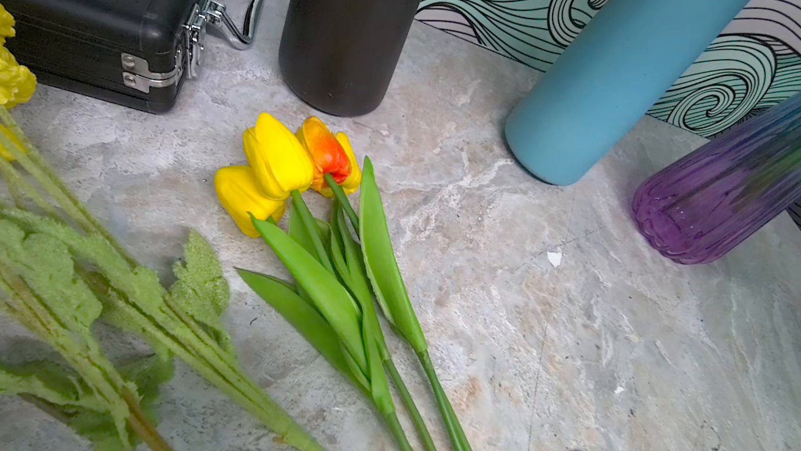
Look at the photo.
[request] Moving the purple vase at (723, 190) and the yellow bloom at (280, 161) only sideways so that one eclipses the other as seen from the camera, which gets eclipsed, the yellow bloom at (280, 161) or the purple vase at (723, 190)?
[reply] The purple vase
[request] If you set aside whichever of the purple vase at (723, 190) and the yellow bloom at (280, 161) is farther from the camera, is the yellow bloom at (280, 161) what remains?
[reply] Yes
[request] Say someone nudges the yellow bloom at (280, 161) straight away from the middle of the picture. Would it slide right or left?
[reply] Left
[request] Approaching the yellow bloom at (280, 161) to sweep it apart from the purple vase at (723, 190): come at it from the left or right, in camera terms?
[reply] Right
